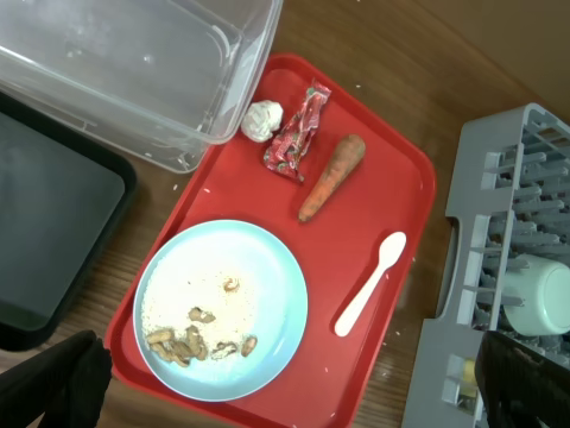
Can you tell how far the pale blue plate is from the camera, in mm?
Answer:
395 mm
Any idea how wide the pale blue plate is, in mm?
Answer:
183 mm
